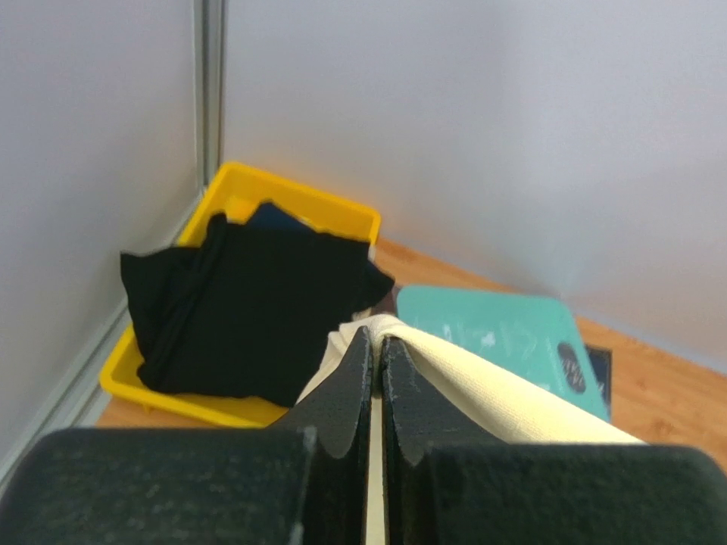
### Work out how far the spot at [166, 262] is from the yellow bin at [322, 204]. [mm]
Roughly 248 mm

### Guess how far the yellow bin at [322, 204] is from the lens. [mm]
Roughly 753 mm

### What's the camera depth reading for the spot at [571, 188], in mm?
Roughly 645 mm

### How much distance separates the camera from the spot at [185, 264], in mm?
Roughly 606 mm

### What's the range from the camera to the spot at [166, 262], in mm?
Roughly 605 mm

